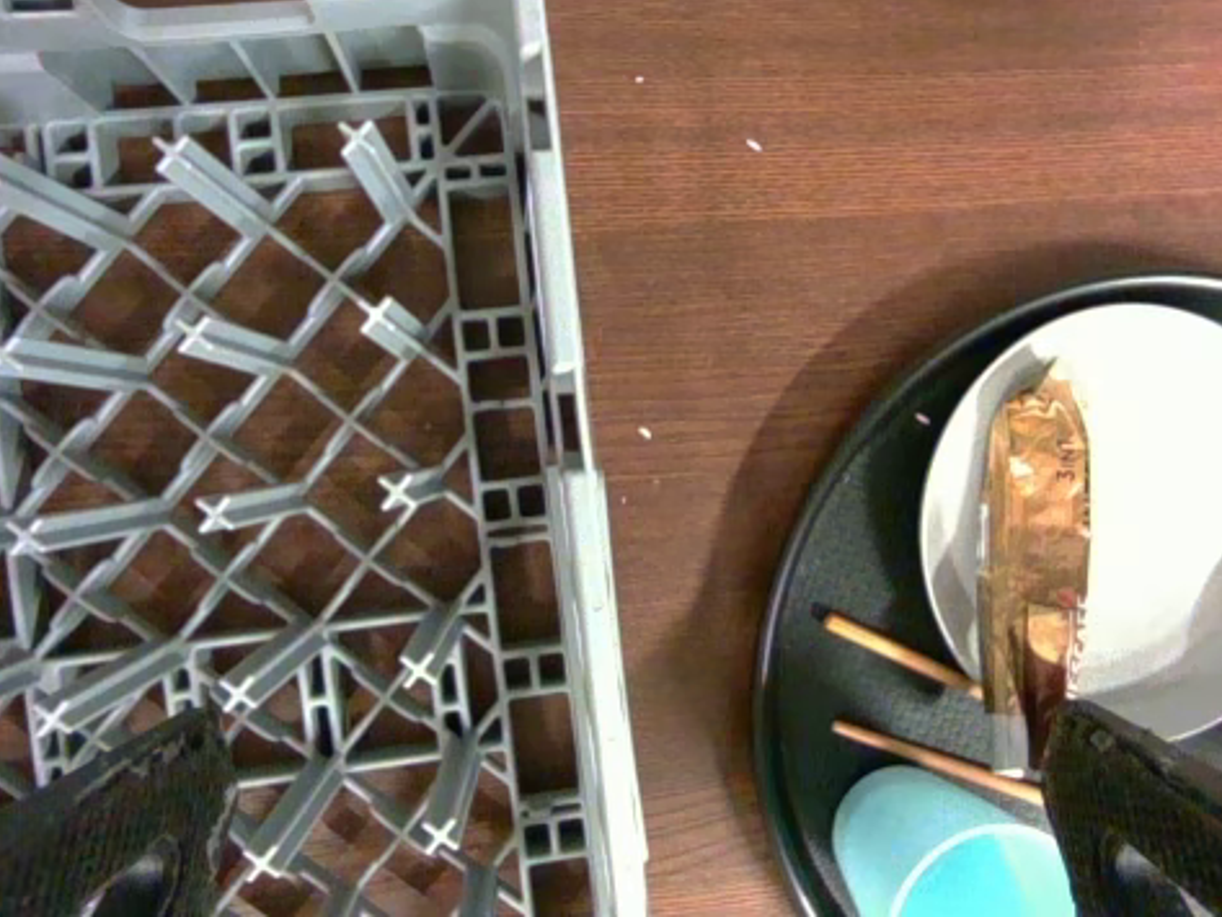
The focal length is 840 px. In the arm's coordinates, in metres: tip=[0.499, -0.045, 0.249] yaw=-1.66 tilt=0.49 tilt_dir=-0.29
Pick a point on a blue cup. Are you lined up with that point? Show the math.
Blue cup: at (980, 874)
Where the gripper would land: (588, 579)
Gap right in the picture ≈ 0.148 m
Gap up in the picture ≈ -0.116 m
Picture right, in the arm's axes = (cos(yaw), sin(yaw)) = (cos(-1.66), sin(-1.66)) = (-0.089, -0.996)
Picture up, in the arm's axes = (-sin(yaw), cos(yaw)) = (0.996, -0.089)
Move = gap right × picture right + gap up × picture up = 0.148 × (-0.089, -0.996) + (-0.116) × (0.996, -0.089) = (-0.129, -0.137) m
Target = tip + move = (0.499, -0.045) + (-0.129, -0.137) = (0.370, -0.182) m
Distance to move = √((-0.129)² + (-0.137)²) = 0.188 m
Lined up (within 0.02 m)? 0.188 ≥ 0.02, so no
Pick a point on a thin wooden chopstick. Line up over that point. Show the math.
Thin wooden chopstick: at (944, 763)
Where the gripper would land: (588, 579)
Gap right in the picture ≈ 0.157 m
Gap up in the picture ≈ -0.092 m
Picture right, in the arm's axes = (cos(yaw), sin(yaw)) = (cos(-1.66), sin(-1.66)) = (-0.089, -0.996)
Picture up, in the arm's axes = (-sin(yaw), cos(yaw)) = (0.996, -0.089)
Move = gap right × picture right + gap up × picture up = 0.157 × (-0.089, -0.996) + (-0.092) × (0.996, -0.089) = (-0.106, -0.148) m
Target = tip + move = (0.499, -0.045) + (-0.106, -0.148) = (0.393, -0.193) m
Distance to move = √((-0.106)² + (-0.148)²) = 0.182 m
Lined up before moving (within 0.02 m)? 0.182 ≥ 0.02, so no
